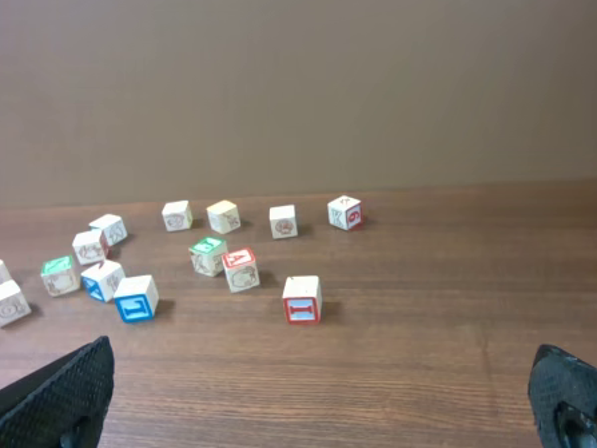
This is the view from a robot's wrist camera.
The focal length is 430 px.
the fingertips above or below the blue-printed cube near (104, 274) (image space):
below
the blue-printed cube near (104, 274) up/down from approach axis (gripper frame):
down 0.175 m
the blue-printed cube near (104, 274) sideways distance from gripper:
left 0.223 m
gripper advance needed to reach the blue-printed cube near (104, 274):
0.297 m
